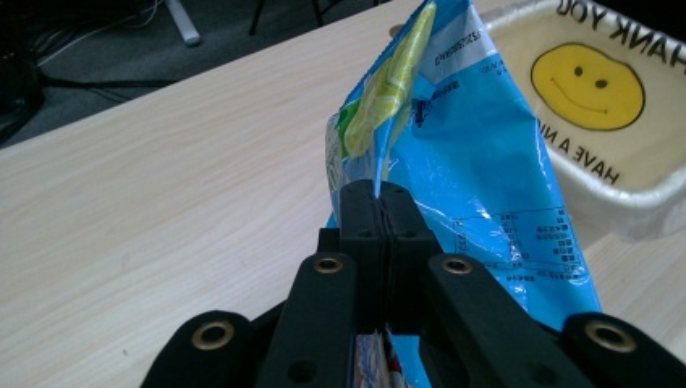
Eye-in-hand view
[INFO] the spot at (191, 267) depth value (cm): 31.1
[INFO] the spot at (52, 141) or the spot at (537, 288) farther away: spot at (52, 141)
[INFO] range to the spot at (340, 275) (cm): 6.9
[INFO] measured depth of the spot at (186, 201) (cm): 35.1
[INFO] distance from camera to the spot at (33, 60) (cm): 154.2
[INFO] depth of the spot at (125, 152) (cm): 38.9
